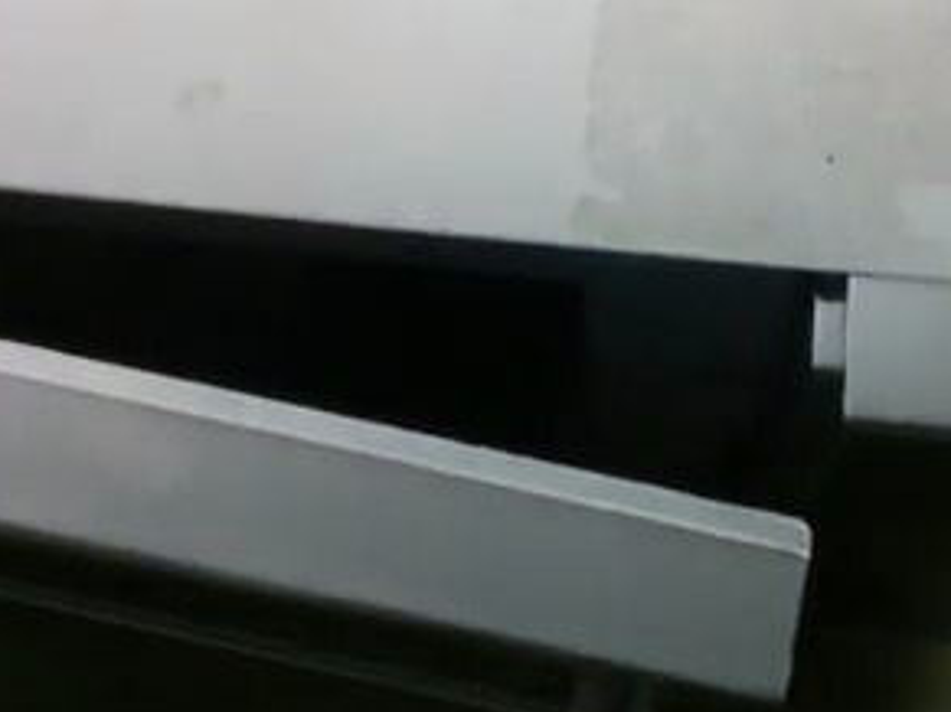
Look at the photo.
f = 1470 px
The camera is 486 millimetres above the work surface.
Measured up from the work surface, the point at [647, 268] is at 266 millimetres.
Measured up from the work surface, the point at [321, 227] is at 268 millimetres.
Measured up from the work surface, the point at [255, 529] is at 289 millimetres.
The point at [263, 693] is 0 millimetres above the work surface.
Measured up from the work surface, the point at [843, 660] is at 0 millimetres.
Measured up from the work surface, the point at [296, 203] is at 269 millimetres.
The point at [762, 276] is 266 millimetres above the work surface.
